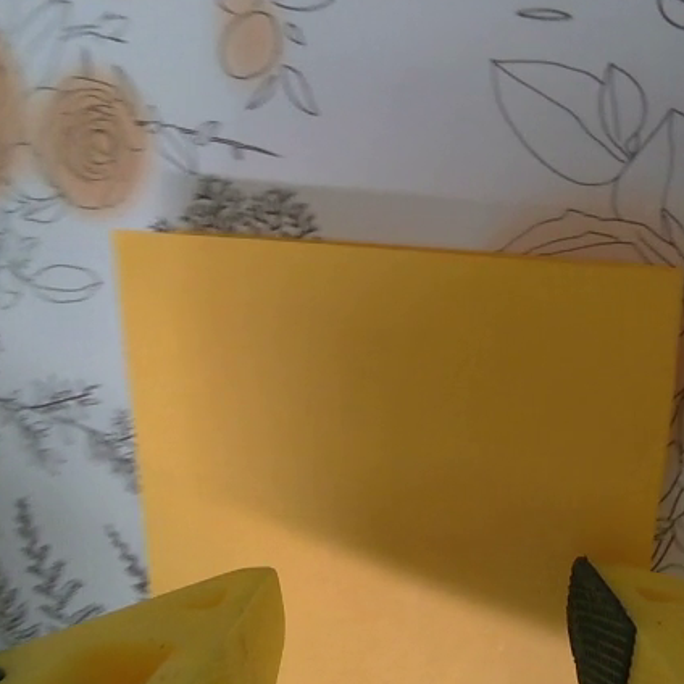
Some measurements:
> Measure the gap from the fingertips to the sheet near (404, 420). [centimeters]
2.8 centimetres.
